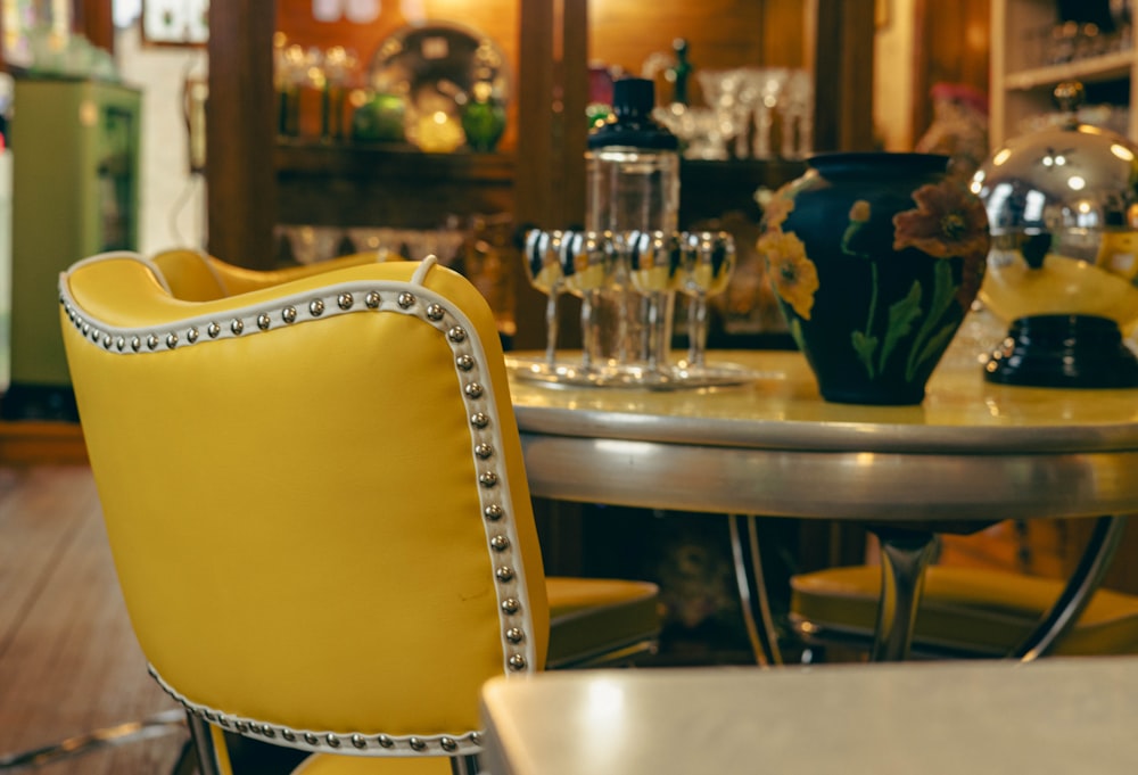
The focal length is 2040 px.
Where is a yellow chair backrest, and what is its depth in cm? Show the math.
Position in the image: (310, 496)
Endpoints: (129, 254), (477, 749)
Size in the image = √((477 − 129)² + (749 − 254)²) = 605 px
Real size ≈ 43.6 cm
Depth = focal length × real size ÷ size in the image = 2040 × 43.6 ÷ 605 = 147.0 cm
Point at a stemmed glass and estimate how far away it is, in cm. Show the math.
Position in the image: (654, 287)
Endpoints: (651, 231), (658, 374)
Size in the image = √((658 − 651)² + (374 − 231)²) = 143 px
Real size ≈ 13.4 cm
Depth = focal length × real size ÷ size in the image = 2040 × 13.4 ÷ 143 = 191.2 cm
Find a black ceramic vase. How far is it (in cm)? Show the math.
Position in the image: (874, 269)
Endpoints: (867, 403), (881, 153)
Size in the image = √((881 − 867)² + (403 − 153)²) = 250 px
Real size ≈ 21.3 cm
Depth = focal length × real size ÷ size in the image = 2040 × 21.3 ÷ 250 = 173.8 cm
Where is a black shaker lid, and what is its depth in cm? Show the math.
Position in the image: (633, 120)
Endpoints: (620, 79), (643, 147)
Size in the image = √((643 − 620)² + (147 − 79)²) = 72 px
Real size ≈ 7.0 cm
Depth = focal length × real size ÷ size in the image = 2040 × 7.0 ÷ 72 = 198.3 cm
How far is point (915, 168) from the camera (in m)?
1.73
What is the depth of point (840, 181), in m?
1.74
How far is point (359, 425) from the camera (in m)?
1.43
